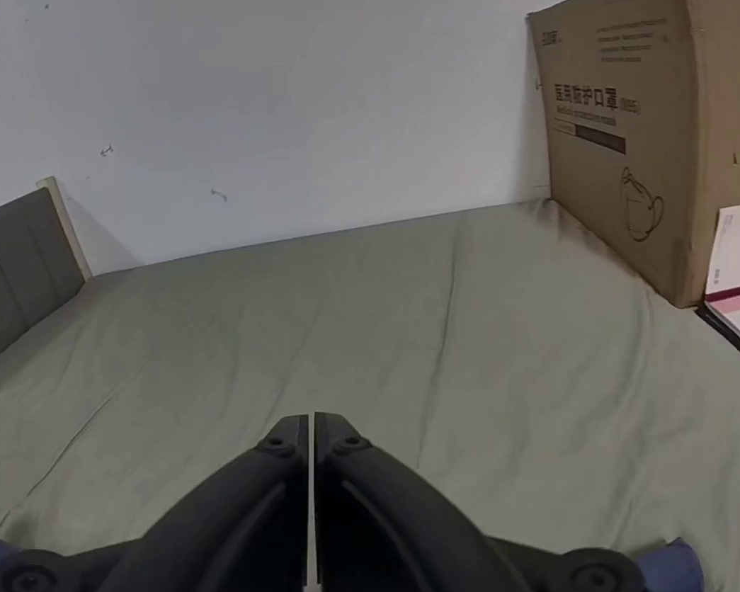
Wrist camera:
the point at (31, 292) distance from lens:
89 cm
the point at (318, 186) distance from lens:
106 cm
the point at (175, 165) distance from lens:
102 cm
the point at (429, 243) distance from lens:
91 cm
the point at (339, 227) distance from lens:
111 cm
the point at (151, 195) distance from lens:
106 cm
